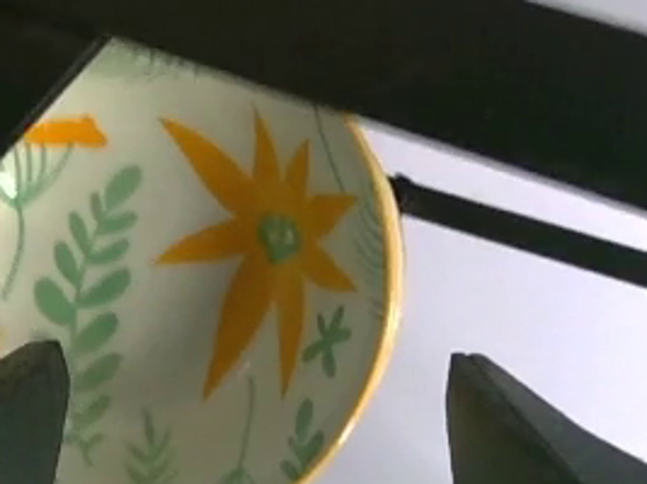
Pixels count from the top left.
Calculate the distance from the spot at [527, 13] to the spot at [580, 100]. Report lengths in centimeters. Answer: 0.7 centimeters
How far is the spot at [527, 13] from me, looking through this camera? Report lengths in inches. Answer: 2.6 inches
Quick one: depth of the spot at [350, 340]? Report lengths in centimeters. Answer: 20.1 centimeters
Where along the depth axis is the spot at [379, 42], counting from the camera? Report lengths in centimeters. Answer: 6.9 centimeters
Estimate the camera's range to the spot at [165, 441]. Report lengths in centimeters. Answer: 22.0 centimeters
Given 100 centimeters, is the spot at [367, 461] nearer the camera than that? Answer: yes
